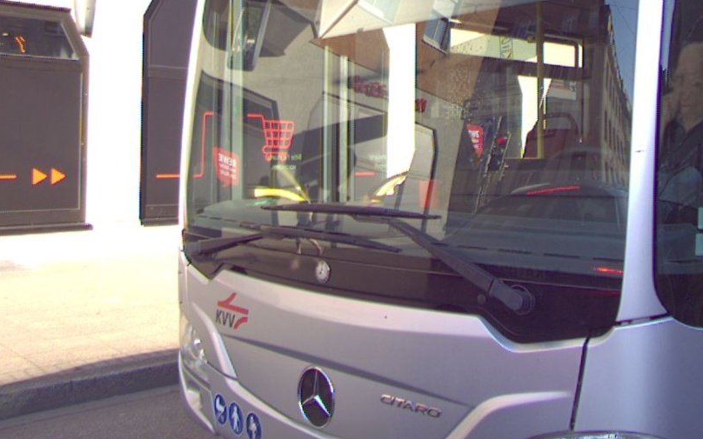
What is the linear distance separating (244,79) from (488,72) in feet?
4.04

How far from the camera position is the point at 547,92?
4.55 metres

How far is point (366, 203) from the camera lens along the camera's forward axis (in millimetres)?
2938

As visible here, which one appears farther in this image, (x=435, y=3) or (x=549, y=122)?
(x=549, y=122)

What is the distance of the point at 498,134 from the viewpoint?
3777 mm

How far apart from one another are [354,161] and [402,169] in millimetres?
1183

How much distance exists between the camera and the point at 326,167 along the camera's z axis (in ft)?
15.4

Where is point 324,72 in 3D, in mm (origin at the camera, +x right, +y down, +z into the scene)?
(-152, -790, 4765)

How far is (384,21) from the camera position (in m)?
3.23

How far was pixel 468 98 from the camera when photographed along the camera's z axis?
3.71 m

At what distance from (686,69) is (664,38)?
0.32ft

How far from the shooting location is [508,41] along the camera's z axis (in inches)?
140

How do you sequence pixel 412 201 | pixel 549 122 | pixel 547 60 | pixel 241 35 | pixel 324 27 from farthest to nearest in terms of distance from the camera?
1. pixel 549 122
2. pixel 547 60
3. pixel 241 35
4. pixel 324 27
5. pixel 412 201

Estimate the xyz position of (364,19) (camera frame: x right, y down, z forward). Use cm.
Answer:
(5, -75, 330)

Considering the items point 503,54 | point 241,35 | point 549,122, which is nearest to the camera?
point 503,54

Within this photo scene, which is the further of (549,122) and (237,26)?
(549,122)

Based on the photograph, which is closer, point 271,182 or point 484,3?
point 484,3

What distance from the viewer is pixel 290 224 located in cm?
321

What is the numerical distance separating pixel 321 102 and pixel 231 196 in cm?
87

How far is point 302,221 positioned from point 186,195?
3.10ft

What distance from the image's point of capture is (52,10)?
9.44 metres

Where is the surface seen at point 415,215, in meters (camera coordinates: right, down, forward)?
(0.23, -0.02, 3.11)

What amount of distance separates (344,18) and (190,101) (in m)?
0.92
